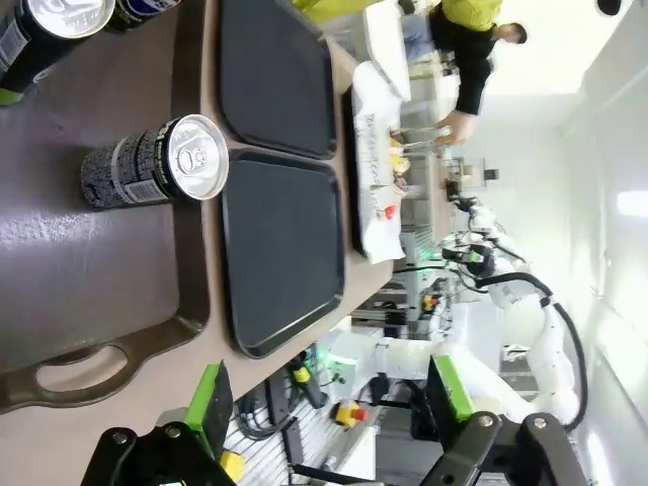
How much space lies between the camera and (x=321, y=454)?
3.184 feet

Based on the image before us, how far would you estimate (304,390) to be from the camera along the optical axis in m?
0.831

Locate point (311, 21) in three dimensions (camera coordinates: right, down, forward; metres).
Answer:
(-0.023, -0.424, 0.599)

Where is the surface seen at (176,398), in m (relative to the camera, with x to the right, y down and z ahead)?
(-0.148, 0.152, 0.330)

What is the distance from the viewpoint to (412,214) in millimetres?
2565

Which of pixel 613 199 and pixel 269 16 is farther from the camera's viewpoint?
pixel 613 199

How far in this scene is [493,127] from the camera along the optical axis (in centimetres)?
389.5

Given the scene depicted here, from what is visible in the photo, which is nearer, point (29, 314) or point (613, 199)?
point (29, 314)

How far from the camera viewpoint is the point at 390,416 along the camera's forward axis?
156.77 inches

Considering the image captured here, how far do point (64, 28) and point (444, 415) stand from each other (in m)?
0.224

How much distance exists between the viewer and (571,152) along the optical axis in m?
3.698

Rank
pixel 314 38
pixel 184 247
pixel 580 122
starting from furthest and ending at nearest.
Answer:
pixel 580 122, pixel 314 38, pixel 184 247

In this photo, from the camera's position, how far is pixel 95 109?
24.7 cm

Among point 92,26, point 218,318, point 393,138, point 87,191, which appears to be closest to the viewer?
point 92,26

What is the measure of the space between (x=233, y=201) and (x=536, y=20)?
11.901 feet

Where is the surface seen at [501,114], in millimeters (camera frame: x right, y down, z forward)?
(2147, -1601, 3875)

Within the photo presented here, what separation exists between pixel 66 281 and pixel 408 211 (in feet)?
8.188

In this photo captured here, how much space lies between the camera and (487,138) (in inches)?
156.36

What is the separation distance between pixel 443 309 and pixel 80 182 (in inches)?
110.92

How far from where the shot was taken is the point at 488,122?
3919 mm

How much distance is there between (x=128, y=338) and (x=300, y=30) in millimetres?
552

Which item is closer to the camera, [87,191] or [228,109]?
[87,191]

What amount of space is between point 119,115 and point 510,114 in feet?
14.951
